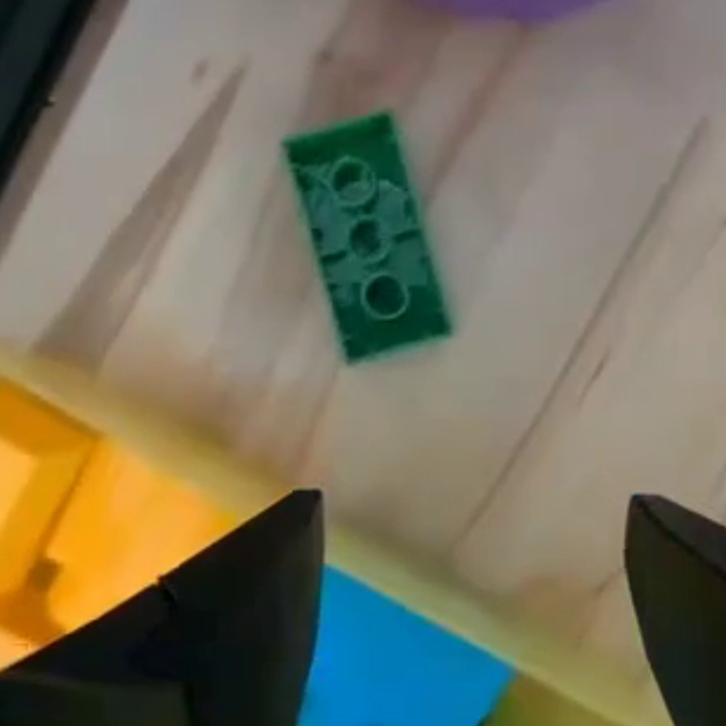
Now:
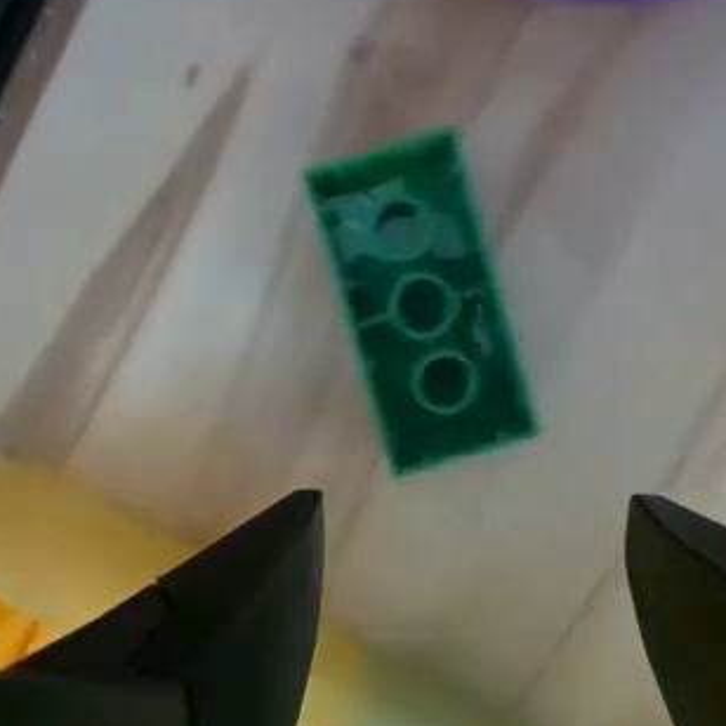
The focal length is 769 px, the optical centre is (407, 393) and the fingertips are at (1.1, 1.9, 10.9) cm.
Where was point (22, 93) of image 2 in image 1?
[71, 83]
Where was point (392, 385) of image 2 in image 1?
[345, 296]
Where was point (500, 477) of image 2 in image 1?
[428, 366]
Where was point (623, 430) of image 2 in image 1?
[523, 338]
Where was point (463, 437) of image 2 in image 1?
[398, 334]
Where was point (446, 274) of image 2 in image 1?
[386, 217]
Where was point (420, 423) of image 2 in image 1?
[366, 324]
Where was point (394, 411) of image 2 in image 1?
[347, 315]
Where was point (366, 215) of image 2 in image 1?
[327, 172]
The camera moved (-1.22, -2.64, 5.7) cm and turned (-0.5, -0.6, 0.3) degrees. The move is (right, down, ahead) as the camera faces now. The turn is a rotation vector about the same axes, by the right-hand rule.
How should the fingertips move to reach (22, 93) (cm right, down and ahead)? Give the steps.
Same point in image 1: (71, 83)
Lens distortion: small
With the camera's turn undone = (71, 83) rotated by (0.5, 0.6, -0.3) degrees = (78, 78)
Parallax in x = 78 - 22 = 56 px
Pixels from centre = 78 - 407 = -329 px
Depth = (focal length · move right - pixels from centre · move ahead) / parallax = (769 · (-1.22) - (-329) · 5.7) / 56 = (-938.18 - (-1875.3)) / 56 = 937.12 / 56 = 16.7 cm
Right of the camera = (x - centre x) · depth / focal length = (22 - 407) · 16.7 / 769 = -8.4 cm
Down from the camera = (y - centre y) · depth / focal length = (93 - 393) · 16.7 / 769 = -6.5 cm
Offset = (right, down, depth) - fingertips = (-8.4, -6.5, 16.7) - (1.1, 1.9, 10.9) = (-9.5, -8.4, 5.8) cm
If I closed now, would that point be between the fingertips? no
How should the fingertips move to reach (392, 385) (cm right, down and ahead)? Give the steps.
Same point in image 1: (345, 296)
Lens distortion: small
With the camera's turn undone = (345, 296) rotated by (0.5, 0.6, -0.3) degrees = (353, 290)
Parallax in y = 290 - 385 = -95 px
Pixels from centre = 290 - 393 = -103 px
Depth = (focal length · move down - pixels from centre · move ahead) / parallax = (769 · (-2.64) - (-103) · 5.7) / (-95) = (-2030.16 - (-587.1)) / (-95) = -1443.06 / (-95) = 15.2 cm
Right of the camera = (x - centre x) · depth / focal length = (392 - 407) · 15.2 / 769 = -0.3 cm
Down from the camera = (y - centre y) · depth / focal length = (385 - 393) · 15.2 / 769 = -0.2 cm
Offset = (right, down, depth) - fingertips = (-0.3, -0.2, 15.2) - (1.1, 1.9, 10.9) = (-1.4, -2.1, 4.3) cm
If I closed now, would that point be between the fingertips? no
